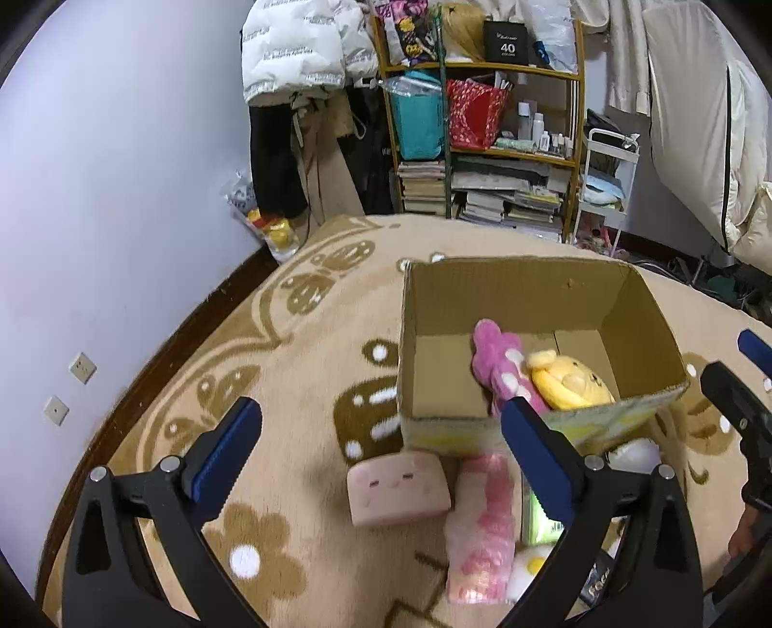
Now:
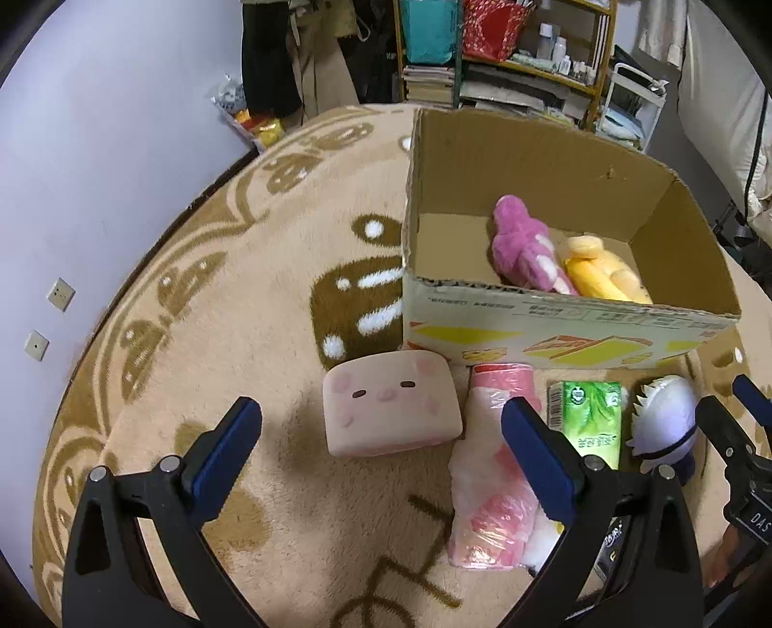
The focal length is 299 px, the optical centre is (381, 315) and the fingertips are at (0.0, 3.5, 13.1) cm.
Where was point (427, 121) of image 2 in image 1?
[415, 275]
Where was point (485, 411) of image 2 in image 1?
[469, 490]
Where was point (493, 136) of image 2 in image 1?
[468, 279]
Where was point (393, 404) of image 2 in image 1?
[399, 490]
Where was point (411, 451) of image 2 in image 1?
[415, 522]
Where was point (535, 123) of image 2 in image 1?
[504, 256]
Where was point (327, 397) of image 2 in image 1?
[351, 487]
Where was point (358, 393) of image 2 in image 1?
[373, 483]
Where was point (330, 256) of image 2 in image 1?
[346, 378]
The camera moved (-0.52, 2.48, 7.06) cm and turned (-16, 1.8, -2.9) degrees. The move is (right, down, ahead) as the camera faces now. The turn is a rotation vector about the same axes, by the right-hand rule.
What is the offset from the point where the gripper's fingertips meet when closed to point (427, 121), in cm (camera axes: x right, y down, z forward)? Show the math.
In image 1: (415, 275)
Lens distortion: too large to triangulate
Depth by eye ≈ 16.9 cm
Right of the camera ≈ 3.1 cm
Down from the camera ≈ -13.0 cm
From the fingertips = (right, down, depth) - fingertips = (3.1, -13.0, 16.9) - (0.0, 3.5, 13.1) = (3.1, -16.5, 3.8) cm
Between the fingers? no
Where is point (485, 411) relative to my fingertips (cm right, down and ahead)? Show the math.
In image 1: (469, 490)
Lens distortion: too large to triangulate
Depth by eye ≈ 16.7 cm
Right of the camera ≈ 6.3 cm
Down from the camera ≈ 5.8 cm
From the fingertips = (right, down, depth) - fingertips = (6.3, 5.8, 16.7) - (0.0, 3.5, 13.1) = (6.3, 2.3, 3.6) cm
Between the fingers? no
